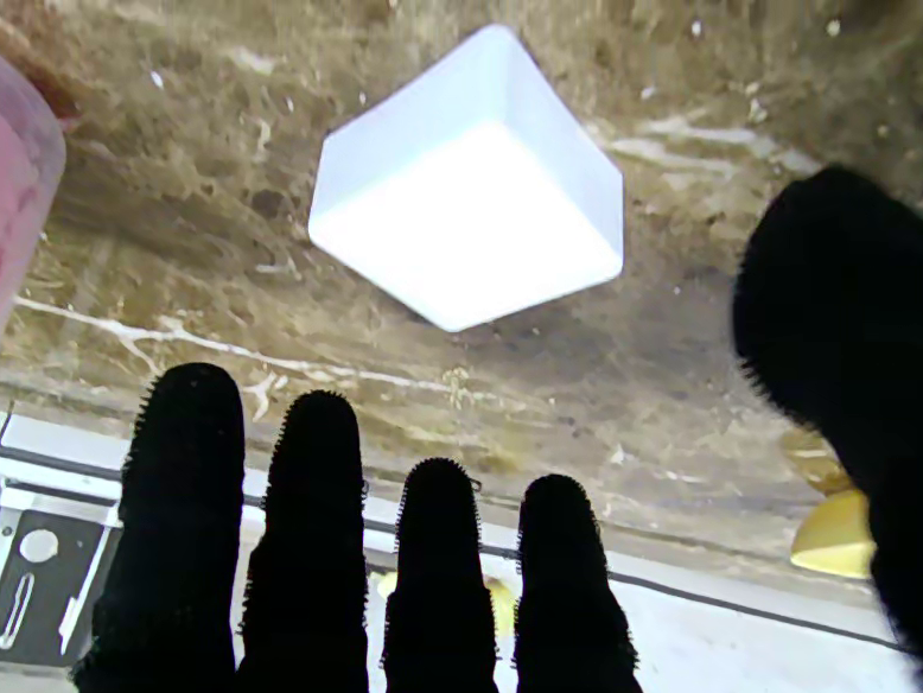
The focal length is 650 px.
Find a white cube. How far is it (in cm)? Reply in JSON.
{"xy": [466, 184], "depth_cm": 13.8}
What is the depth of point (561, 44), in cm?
13.6
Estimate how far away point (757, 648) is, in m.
0.60
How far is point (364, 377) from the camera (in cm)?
30.1
